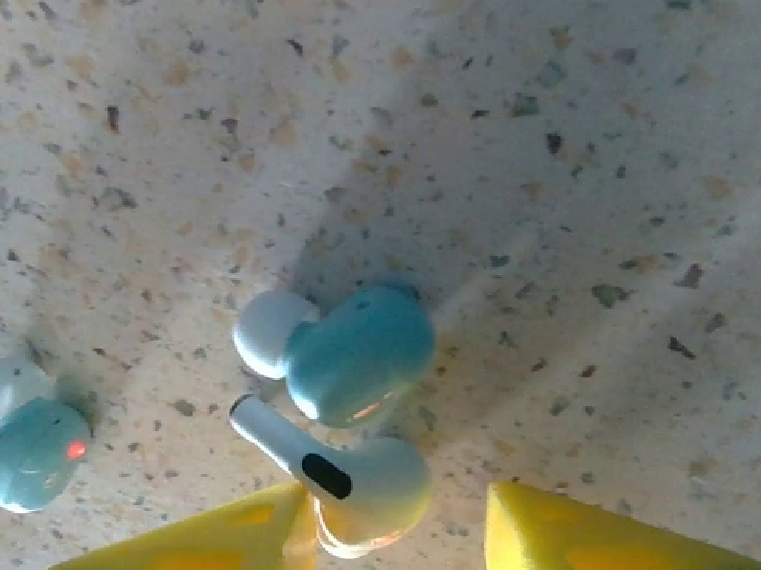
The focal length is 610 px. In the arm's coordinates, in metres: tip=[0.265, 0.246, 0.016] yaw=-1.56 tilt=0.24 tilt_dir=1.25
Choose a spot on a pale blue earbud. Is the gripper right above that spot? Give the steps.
Pale blue earbud: at (350, 352)
Where the gripper would land: (399, 513)
Gap right in the image ≈ -0.006 m
Gap up in the image ≈ 0.030 m
Image right, in the arm's axes = (cos(yaw), sin(yaw)) = (cos(-1.56), sin(-1.56)) = (0.011, -1.000)
Image up, in the arm's axes = (-sin(yaw), cos(yaw)) = (1.000, 0.011)
Move = gap right × image right + gap up × image up = -0.006 × (0.011, -1.000) + 0.030 × (1.000, 0.011) = (0.030, 0.006) m
Goal = tip + move = (0.265, 0.246) + (0.030, 0.006) = (0.295, 0.252) m
Length of the move = √(0.030² + 0.006²) = 0.031 m
Lined up (within 0.02 m)? 0.031 ≥ 0.02, so no
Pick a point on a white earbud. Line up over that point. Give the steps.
White earbud: at (350, 487)
Where the gripper would land: (399, 513)
Gap right in the image ≈ -0.005 m
Gap up in the image ≈ 0.011 m
Image right, in the arm's axes = (cos(yaw), sin(yaw)) = (cos(-1.56), sin(-1.56)) = (0.011, -1.000)
Image up, in the arm's axes = (-sin(yaw), cos(yaw)) = (1.000, 0.011)
Move = gap right × image right + gap up × image up = -0.005 × (0.011, -1.000) + 0.011 × (1.000, 0.011) = (0.011, 0.005) m
Goal = tip + move = (0.265, 0.246) + (0.011, 0.005) = (0.276, 0.251) m
Length of the move = √(0.011² + 0.005²) = 0.012 m
Lined up to begin with (within 0.02 m)? 0.012 < 0.02, so yes
